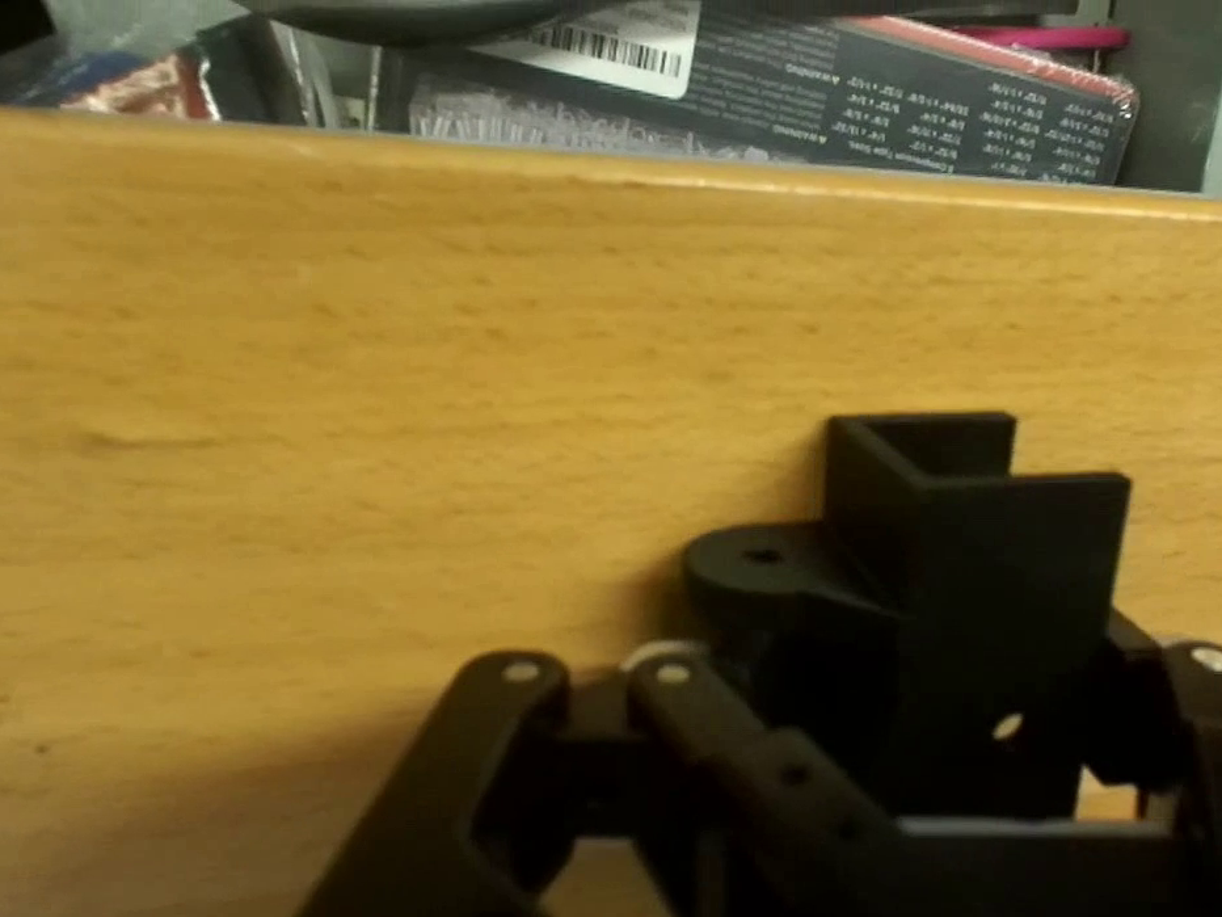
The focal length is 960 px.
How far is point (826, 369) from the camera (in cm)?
15.1
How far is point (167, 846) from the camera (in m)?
0.15
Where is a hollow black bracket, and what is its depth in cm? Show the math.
Pixel: (949, 539)
Opposite edges: (686, 572), (1104, 636)
Apparent size = sqrt((1104 - 686)^2 + (636 - 572)^2) = 423 px
Real size: about 6.1 cm
Distance from the camera = focal length * real size / apparent size = 960 * 6.1 / 423 = 13.8 cm
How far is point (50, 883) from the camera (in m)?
0.14
